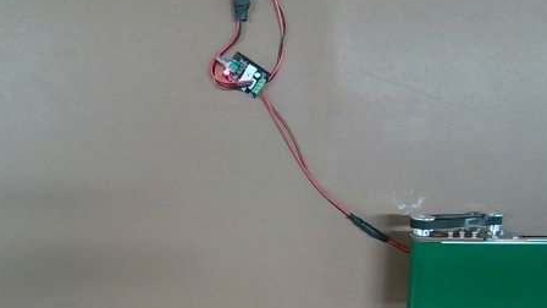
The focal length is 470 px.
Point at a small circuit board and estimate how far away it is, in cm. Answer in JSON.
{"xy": [242, 70], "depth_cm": 56.5}
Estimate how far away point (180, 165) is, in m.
0.59
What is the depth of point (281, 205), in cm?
59.8
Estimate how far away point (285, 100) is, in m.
0.58
